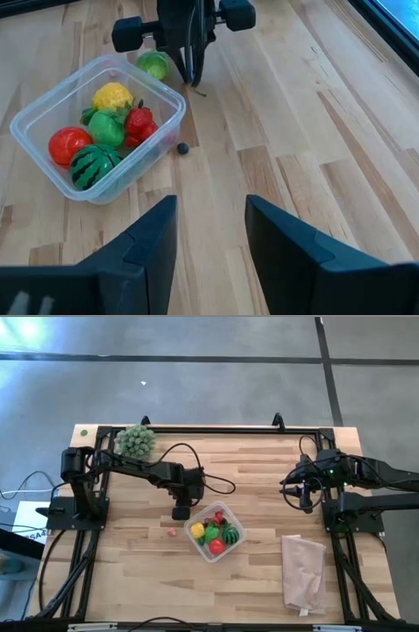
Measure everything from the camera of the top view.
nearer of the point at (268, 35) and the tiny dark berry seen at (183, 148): the tiny dark berry seen at (183, 148)
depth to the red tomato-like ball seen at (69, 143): 33.7 centimeters
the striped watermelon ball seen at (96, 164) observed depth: 31.4 centimeters
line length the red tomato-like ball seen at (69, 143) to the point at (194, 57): 19.1 centimeters
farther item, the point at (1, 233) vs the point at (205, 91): the point at (205, 91)
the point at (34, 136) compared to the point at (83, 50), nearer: the point at (34, 136)
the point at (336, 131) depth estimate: 38.8 centimeters
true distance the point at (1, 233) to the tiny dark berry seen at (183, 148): 25.0 centimeters
